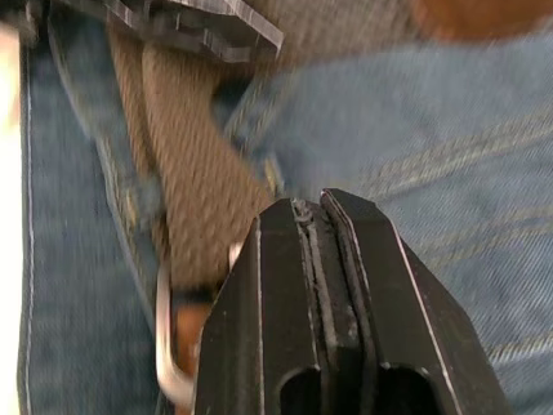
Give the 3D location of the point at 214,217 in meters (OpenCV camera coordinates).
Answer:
(-0.016, 0.002, 0.128)

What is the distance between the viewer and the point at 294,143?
187 mm

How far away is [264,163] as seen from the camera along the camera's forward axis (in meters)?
0.180

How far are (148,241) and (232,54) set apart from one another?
0.206 feet

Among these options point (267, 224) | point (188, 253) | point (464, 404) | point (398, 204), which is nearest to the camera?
point (464, 404)

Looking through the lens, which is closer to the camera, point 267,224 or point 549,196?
point 267,224

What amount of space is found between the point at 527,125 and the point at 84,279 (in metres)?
0.173

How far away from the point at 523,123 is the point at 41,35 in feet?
0.630

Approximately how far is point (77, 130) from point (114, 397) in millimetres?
95

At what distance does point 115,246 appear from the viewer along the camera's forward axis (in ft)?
0.516

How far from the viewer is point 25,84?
0.642ft

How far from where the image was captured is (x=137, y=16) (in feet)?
0.476

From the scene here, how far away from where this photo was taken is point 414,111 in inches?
7.87

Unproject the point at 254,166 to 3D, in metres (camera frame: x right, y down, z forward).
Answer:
(-0.008, -0.014, 0.178)

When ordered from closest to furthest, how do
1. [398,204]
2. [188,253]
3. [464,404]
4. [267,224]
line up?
[464,404], [267,224], [188,253], [398,204]

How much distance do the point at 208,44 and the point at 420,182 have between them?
8.8cm

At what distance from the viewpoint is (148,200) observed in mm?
154

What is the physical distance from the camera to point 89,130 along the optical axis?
17.8 centimetres

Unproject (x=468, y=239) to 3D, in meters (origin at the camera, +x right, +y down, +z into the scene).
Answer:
(0.064, 0.011, 0.171)

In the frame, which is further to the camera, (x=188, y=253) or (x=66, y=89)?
(x=66, y=89)

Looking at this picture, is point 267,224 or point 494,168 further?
point 494,168

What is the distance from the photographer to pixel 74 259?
6.27 inches

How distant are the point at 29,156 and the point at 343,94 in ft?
0.396
